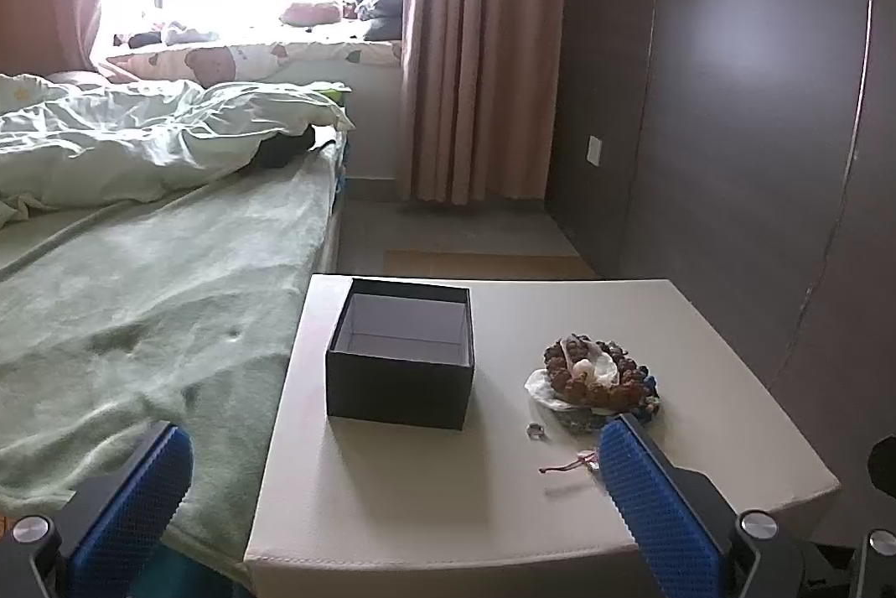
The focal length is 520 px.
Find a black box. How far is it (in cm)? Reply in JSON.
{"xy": [398, 355], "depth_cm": 37.5}
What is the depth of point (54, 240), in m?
0.625
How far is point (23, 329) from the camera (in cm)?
43.6
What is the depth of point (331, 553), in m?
0.269
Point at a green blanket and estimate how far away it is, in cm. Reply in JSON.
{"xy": [2, 373], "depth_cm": 37.5}
